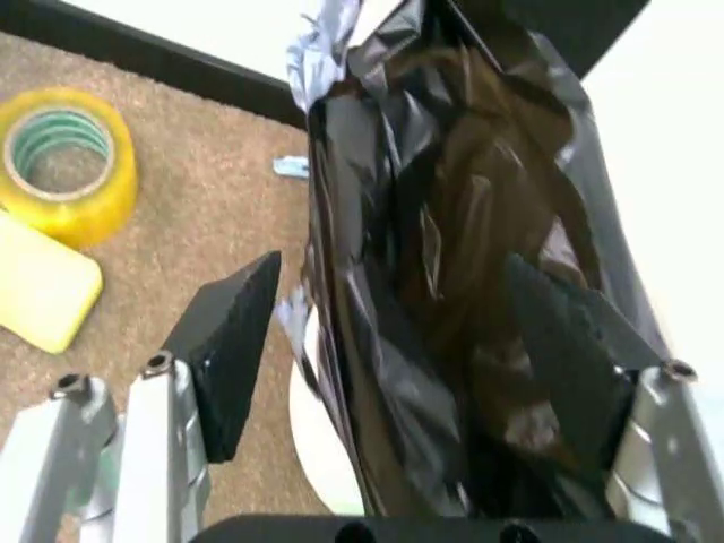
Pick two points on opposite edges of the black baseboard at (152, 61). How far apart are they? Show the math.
Real size ~ 4.5 cm
Opposite edges: (147, 76), (160, 39)
Size in the image = sqrt((160 - 147)**2 + (76 - 39)**2) = 39 px
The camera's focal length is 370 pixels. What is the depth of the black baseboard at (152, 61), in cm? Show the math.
Distance from the camera = focal length * real size / size in the image = 370 * 4.5 / 39 = 42.7 cm
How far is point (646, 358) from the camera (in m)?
0.09
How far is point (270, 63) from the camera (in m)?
0.47
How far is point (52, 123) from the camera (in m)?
0.38
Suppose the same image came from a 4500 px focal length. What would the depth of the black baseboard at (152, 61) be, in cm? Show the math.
Distance from the camera = focal length * real size / size in the image = 4500 * 4.5 / 39 = 519.2 cm
